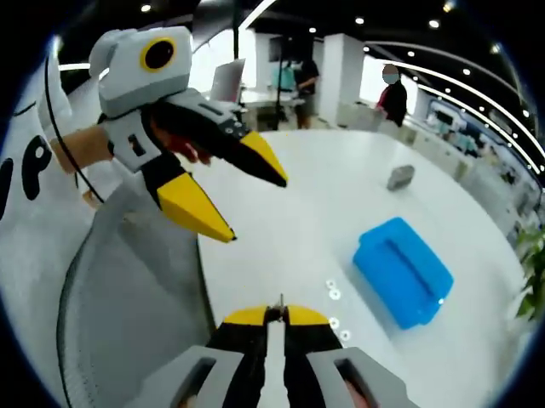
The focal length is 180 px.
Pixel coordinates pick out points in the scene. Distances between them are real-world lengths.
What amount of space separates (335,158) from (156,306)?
2.016 feet

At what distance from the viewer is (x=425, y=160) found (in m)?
0.720

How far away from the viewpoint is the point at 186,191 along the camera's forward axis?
8.5cm

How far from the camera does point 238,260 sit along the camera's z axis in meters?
0.273

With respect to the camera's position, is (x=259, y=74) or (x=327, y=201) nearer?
(x=327, y=201)

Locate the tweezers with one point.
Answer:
[280,307]

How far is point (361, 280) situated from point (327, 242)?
0.091 metres

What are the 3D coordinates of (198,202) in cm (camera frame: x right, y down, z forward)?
(-3.9, -0.7, 8.6)

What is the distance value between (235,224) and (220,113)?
229 millimetres

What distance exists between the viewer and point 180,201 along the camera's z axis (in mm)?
82

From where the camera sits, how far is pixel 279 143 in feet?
2.105

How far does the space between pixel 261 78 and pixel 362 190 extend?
14.051ft

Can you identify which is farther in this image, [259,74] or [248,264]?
[259,74]

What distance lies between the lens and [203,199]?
88mm

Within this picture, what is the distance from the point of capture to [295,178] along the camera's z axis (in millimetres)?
456

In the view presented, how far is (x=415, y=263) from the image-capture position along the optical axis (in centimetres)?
24.8

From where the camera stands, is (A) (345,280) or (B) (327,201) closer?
(A) (345,280)

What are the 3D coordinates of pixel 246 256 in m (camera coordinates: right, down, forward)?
(-0.045, 0.063, 0.280)
